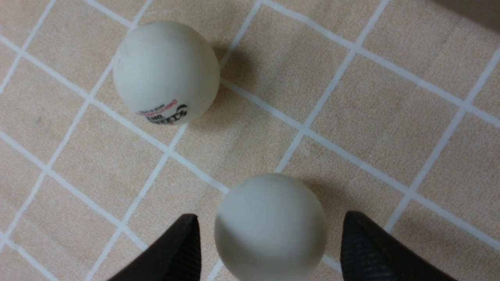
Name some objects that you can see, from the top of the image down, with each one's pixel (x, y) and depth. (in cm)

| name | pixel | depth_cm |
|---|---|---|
| white ball | [167, 72] | 12.4 |
| white ball | [271, 226] | 11.1 |

